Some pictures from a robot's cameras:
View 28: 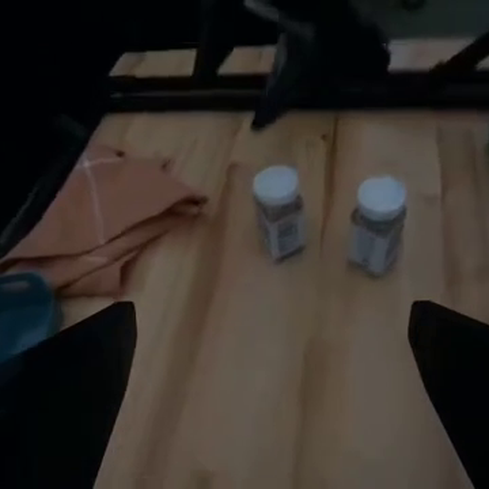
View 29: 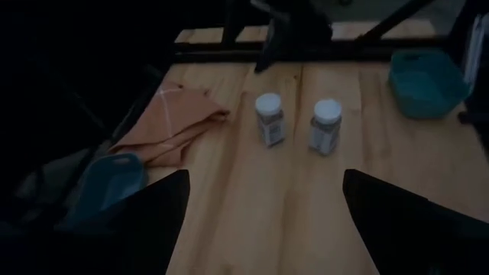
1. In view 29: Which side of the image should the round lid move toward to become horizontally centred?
left
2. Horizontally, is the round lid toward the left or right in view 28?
right
